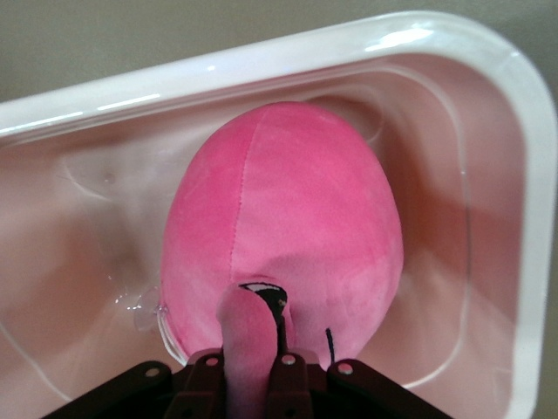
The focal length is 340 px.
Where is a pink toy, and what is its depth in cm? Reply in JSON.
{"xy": [283, 202], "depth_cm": 15.9}
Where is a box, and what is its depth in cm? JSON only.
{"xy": [452, 108], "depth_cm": 16.4}
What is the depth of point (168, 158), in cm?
27.5
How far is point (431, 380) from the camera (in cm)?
21.6
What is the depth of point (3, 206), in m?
0.227
